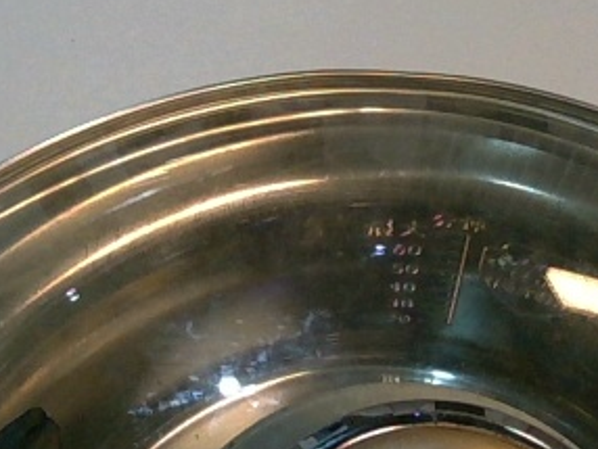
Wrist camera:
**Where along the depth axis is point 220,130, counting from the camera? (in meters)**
0.193 m

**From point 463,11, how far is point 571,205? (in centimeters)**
25.4 cm

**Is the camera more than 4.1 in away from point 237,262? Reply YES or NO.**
YES

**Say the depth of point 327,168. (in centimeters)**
19.5 cm

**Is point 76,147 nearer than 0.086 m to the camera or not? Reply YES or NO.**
NO

